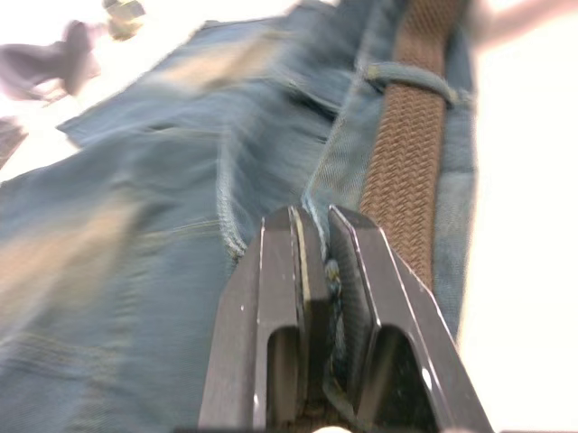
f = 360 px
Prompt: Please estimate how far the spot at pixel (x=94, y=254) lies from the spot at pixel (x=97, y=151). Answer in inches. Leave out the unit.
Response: 2.9

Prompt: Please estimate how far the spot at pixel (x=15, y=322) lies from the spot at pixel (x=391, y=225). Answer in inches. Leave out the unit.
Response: 6.8

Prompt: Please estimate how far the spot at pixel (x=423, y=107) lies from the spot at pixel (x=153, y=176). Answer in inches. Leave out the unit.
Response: 5.5

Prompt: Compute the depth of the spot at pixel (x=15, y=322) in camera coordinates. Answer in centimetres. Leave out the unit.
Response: 16.3

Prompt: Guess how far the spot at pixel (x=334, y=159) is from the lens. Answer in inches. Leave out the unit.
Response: 5.3

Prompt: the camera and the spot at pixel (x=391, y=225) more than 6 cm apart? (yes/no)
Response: yes

